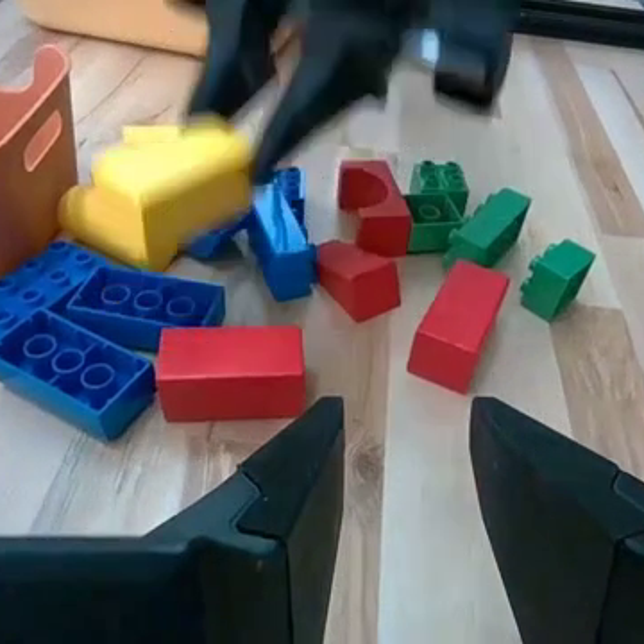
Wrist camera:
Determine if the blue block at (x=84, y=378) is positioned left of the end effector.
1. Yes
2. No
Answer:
1. Yes
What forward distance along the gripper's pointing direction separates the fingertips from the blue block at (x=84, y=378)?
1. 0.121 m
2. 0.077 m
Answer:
1. 0.121 m
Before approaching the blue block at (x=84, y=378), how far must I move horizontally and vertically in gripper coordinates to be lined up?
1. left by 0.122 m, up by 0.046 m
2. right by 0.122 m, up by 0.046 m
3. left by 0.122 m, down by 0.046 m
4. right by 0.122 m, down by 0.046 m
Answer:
3. left by 0.122 m, down by 0.046 m
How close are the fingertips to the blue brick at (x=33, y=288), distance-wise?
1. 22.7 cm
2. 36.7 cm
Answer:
1. 22.7 cm
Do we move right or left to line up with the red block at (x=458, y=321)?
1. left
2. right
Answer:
2. right
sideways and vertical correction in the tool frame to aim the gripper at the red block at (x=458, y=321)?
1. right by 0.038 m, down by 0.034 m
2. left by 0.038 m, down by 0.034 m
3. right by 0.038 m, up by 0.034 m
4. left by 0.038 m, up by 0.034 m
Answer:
1. right by 0.038 m, down by 0.034 m
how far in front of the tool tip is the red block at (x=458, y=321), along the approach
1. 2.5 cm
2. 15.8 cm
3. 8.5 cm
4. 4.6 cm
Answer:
2. 15.8 cm
